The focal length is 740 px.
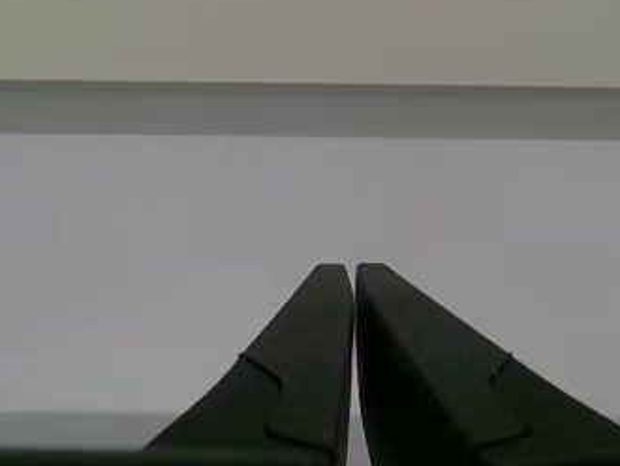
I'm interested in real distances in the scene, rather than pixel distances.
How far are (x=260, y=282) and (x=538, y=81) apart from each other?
24.4 cm

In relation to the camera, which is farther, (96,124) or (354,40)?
(96,124)

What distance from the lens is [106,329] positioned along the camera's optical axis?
1.869ft

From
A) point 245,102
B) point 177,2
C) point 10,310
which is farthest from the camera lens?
point 10,310

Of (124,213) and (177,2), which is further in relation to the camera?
(124,213)

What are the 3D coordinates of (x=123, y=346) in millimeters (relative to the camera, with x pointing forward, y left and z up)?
(576, 146, -88)

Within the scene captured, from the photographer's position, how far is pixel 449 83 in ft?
1.512

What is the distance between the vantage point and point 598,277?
569 millimetres

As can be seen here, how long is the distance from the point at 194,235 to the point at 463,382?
1.583ft

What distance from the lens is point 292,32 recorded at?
1.443ft

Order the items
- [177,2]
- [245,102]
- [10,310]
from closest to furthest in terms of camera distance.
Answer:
[177,2] < [245,102] < [10,310]

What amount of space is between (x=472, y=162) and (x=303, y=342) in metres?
0.469

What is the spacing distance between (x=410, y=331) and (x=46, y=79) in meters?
0.417

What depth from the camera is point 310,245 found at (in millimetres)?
548

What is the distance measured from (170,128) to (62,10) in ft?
0.371

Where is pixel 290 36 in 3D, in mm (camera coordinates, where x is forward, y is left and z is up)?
(441, 12, 120)

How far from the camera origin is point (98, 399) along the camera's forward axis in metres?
0.593

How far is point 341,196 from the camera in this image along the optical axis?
0.534 meters

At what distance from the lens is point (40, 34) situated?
1.420 ft

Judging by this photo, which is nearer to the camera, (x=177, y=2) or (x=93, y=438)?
(x=177, y=2)

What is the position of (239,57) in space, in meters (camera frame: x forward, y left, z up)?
(0.445, 0.043, 0.108)

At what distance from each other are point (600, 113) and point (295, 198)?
222 millimetres

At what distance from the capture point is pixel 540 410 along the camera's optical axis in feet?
0.213
